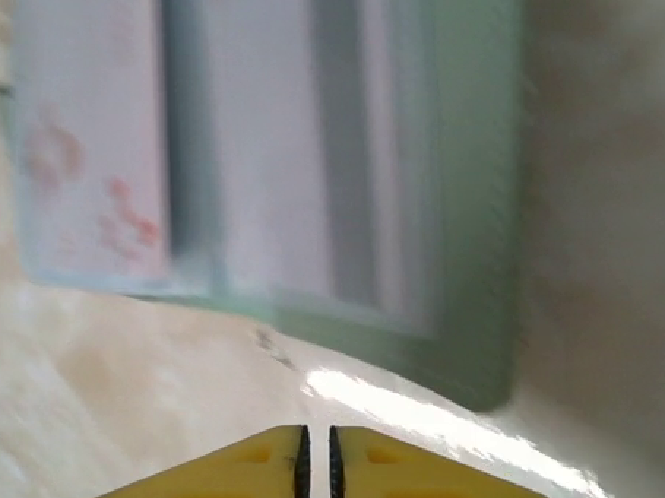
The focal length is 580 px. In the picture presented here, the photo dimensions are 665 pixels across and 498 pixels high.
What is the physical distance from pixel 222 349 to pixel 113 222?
42 mm

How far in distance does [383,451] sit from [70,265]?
0.350 ft

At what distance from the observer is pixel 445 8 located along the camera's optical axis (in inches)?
3.59

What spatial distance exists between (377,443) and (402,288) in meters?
0.028

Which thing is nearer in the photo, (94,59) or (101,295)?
(94,59)

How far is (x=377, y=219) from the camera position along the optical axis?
103mm

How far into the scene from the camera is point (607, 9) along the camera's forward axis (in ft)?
0.303

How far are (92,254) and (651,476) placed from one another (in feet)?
0.425

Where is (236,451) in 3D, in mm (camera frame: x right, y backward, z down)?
(-14, -80, 28)

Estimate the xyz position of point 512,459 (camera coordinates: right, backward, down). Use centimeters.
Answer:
(3.4, -11.1, 4.0)

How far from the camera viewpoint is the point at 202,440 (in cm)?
15.7

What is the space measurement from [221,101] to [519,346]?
7.9cm

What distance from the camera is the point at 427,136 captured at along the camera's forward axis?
0.095m

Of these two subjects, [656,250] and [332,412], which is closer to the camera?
[656,250]

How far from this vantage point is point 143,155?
0.431 ft

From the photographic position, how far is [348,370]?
0.420ft

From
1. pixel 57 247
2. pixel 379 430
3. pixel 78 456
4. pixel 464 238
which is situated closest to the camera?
pixel 464 238

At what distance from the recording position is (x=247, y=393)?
5.73 inches

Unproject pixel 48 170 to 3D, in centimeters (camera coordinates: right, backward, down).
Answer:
(-7.7, -15.2, -2.1)

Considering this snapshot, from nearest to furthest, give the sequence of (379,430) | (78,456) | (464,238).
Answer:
1. (464,238)
2. (379,430)
3. (78,456)

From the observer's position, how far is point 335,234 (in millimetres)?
111

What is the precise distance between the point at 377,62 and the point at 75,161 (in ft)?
0.289

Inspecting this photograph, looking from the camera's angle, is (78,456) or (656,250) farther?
(78,456)
